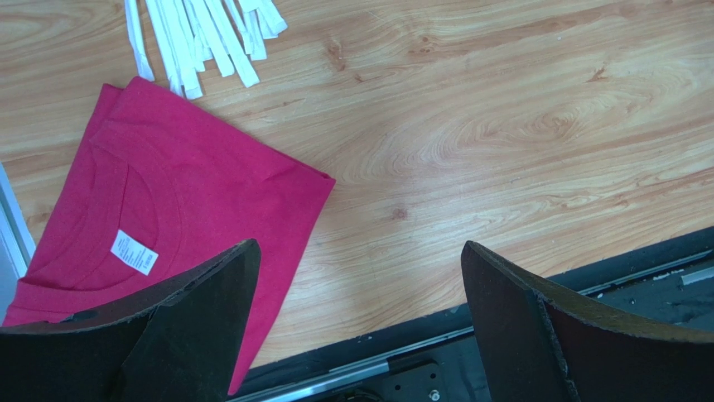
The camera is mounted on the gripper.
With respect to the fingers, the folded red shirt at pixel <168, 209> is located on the left.
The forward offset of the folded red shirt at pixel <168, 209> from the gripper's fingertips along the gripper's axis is 12.6 cm.
